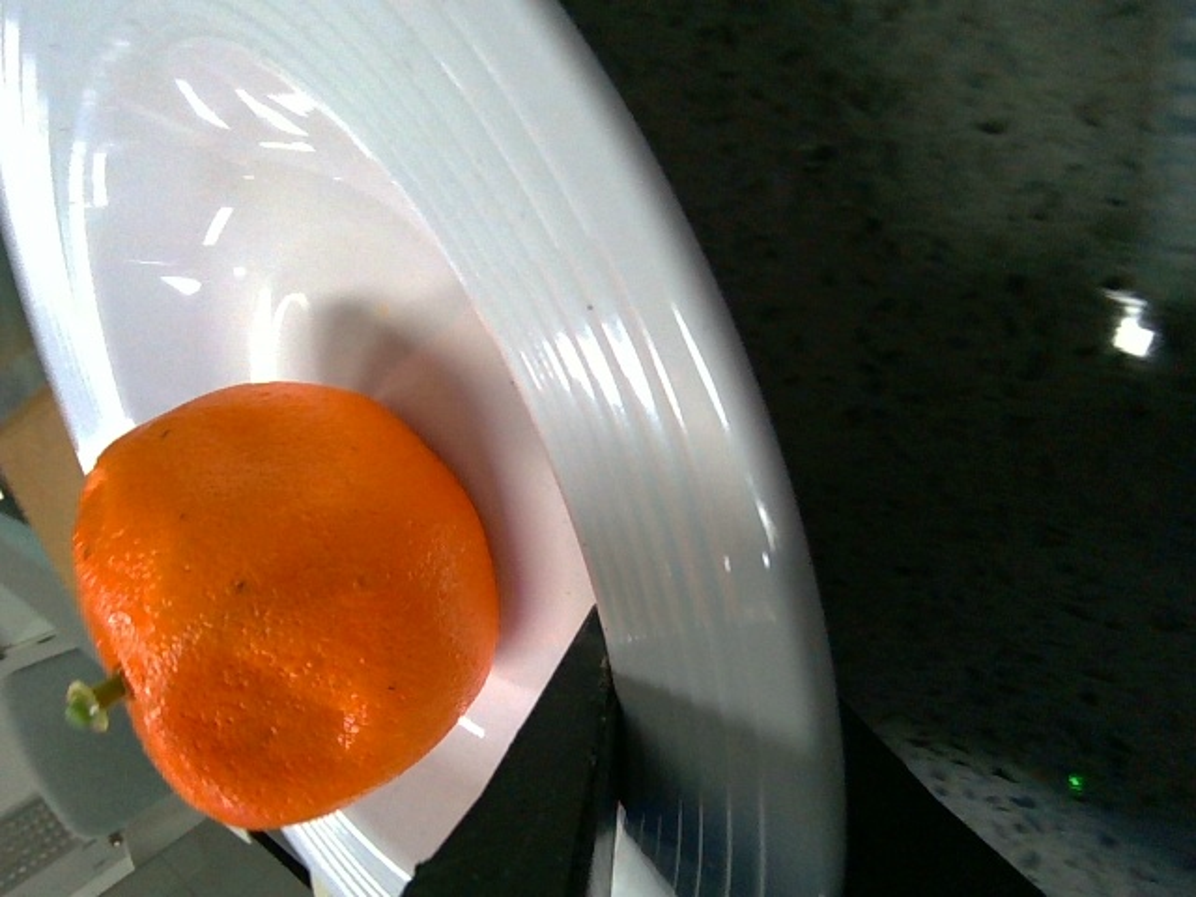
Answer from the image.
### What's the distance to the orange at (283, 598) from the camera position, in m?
0.105 metres

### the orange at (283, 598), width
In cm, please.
6.6 centimetres

